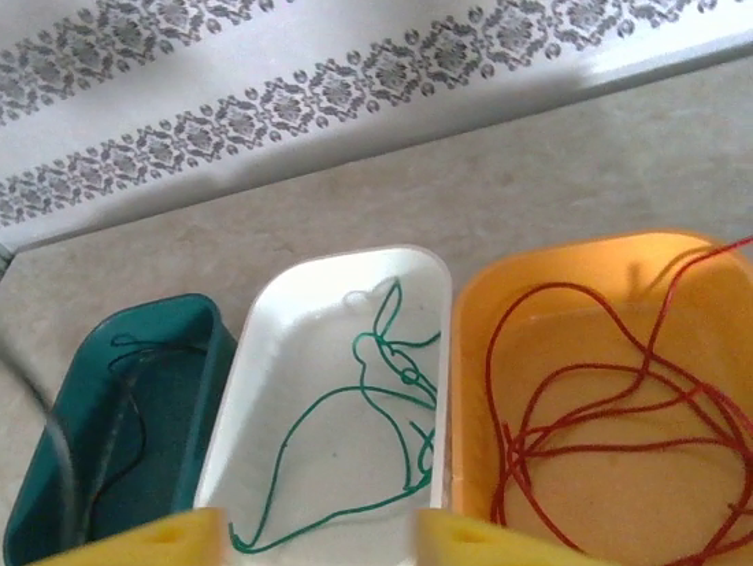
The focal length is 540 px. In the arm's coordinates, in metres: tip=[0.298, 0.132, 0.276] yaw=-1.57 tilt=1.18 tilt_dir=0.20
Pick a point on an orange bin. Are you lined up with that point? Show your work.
Orange bin: pixel (638, 510)
Spot straight below the gripper: below the image
Offset right in the image ≈ 0.078 m
Offset up in the image ≈ 0.079 m
Image right, in the arm's axes = (cos(yaw), sin(yaw)) = (cos(-1.57), sin(-1.57)) = (0.001, -1.000)
Image up, in the arm's axes = (-sin(yaw), cos(yaw)) = (1.000, 0.001)
Move = offset right * image right + offset up * image up = 0.078 * (0.001, -1.000) + 0.079 * (1.000, 0.001) = (0.079, -0.078) m
Goal = tip + move = (0.298, 0.132) + (0.079, -0.078) = (0.377, 0.054) m
Length of the move = sqrt(0.079^2 + (-0.078)^2) = 0.111 m
Lined up (within 0.02 m)? 0.111 >= 0.02, so no
